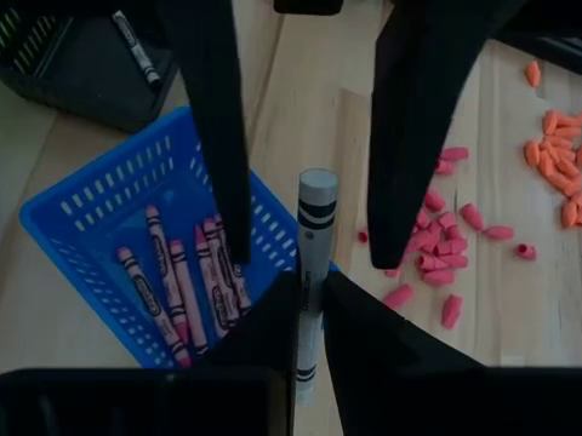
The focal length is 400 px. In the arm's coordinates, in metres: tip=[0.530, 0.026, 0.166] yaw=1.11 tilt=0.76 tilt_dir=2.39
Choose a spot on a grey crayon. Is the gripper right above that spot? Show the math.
Grey crayon: pixel (315, 224)
Spot straight below the gripper: (312, 287)
Offset right in the picture ≈ -0.008 m
Offset up in the picture ≈ 0.009 m
Picture right, in the arm's axes = (cos(yaw), sin(yaw)) = (cos(1.11), sin(1.11)) = (0.445, 0.896)
Picture up, in the arm's axes = (-sin(yaw), cos(yaw)) = (-0.896, 0.445)
Move = offset right * picture right + offset up * picture up = -0.008 * (0.445, 0.896) + 0.009 * (-0.896, 0.445) = (-0.012, -0.003) m
Target = tip + move = (0.530, 0.026) + (-0.012, -0.003) = (0.518, 0.023) m
Length of the move = sqrt((-0.012)^2 + (-0.003)^2) = 0.012 m
Lined up (within 0.02 m)? 0.012 < 0.02, so yes
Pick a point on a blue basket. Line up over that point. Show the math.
Blue basket: pixel (78, 211)
Spot straight below the gripper: (312, 287)
Offset right in the picture ≈ -0.094 m
Offset up in the picture ≈ 0.063 m
Picture right, in the arm's axes = (cos(yaw), sin(yaw)) = (cos(1.11), sin(1.11)) = (0.445, 0.896)
Picture up, in the arm's axes = (-sin(yaw), cos(yaw)) = (-0.896, 0.445)
Move = offset right * picture right + offset up * picture up = -0.094 * (0.445, 0.896) + 0.063 * (-0.896, 0.445) = (-0.098, -0.056) m
Target = tip + move = (0.530, 0.026) + (-0.098, -0.056) = (0.432, -0.030) m
Length of the move = sqrt((-0.098)^2 + (-0.056)^2) = 0.113 m
Lined up before moving (within 0.02 m)? 0.113 >= 0.02, so no
